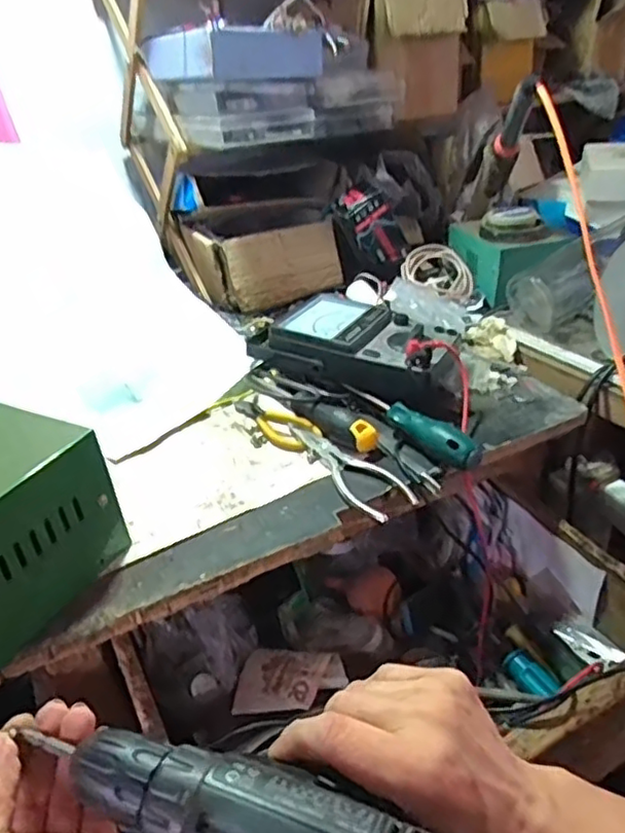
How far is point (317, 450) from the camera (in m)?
0.566
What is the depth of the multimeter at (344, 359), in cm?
65.5
